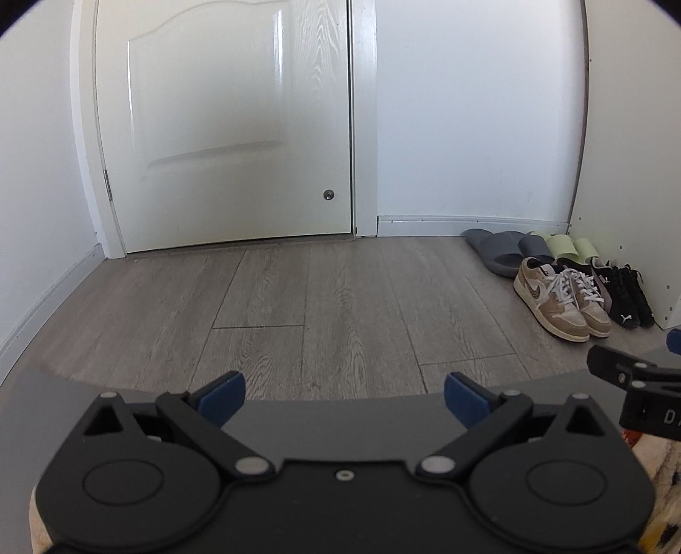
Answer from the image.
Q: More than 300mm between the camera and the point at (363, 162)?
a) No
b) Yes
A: b)
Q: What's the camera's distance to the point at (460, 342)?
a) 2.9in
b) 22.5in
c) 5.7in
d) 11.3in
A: b)
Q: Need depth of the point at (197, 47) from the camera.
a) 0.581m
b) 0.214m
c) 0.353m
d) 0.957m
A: a)
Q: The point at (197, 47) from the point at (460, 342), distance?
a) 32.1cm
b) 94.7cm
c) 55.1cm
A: b)
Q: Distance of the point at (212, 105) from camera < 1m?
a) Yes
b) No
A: a)
